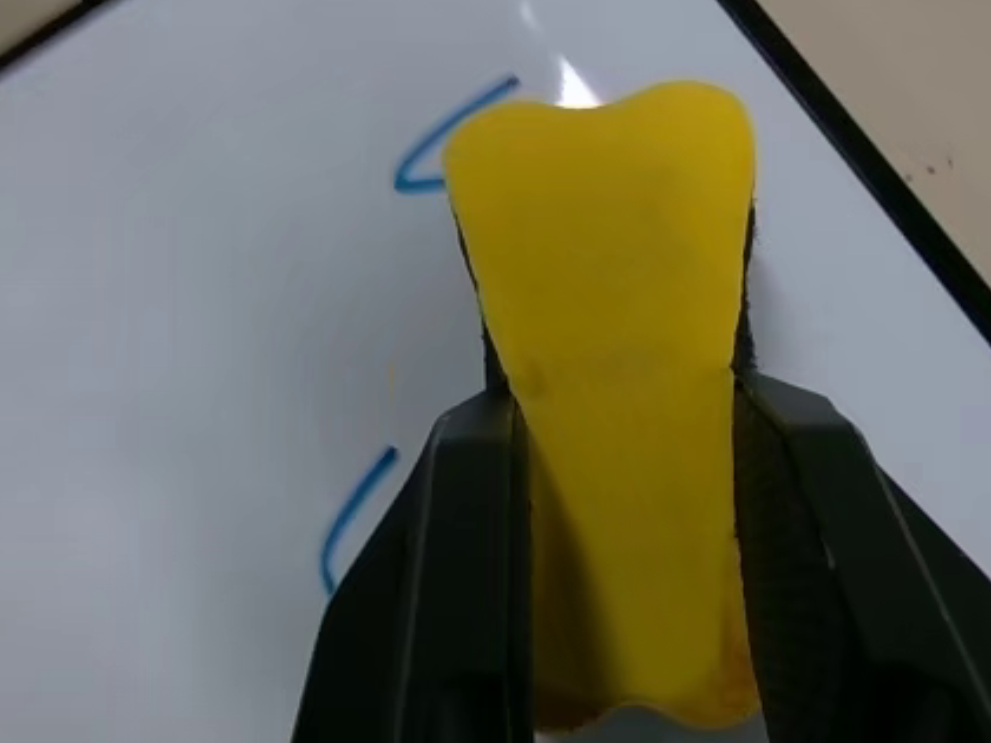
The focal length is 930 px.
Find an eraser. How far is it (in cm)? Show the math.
Pixel: (605, 310)
Edge pixels: (598, 104), (608, 710)
Size in pixels = √((608 − 598)² + (710 − 104)²) = 606 px
True size ≈ 6.4 cm
Depth = focal length × true size ÷ size in pixels = 930 × 6.4 ÷ 606 = 9.8 cm
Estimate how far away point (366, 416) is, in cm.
15.6
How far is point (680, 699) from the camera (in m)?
0.089
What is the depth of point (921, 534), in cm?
7.1
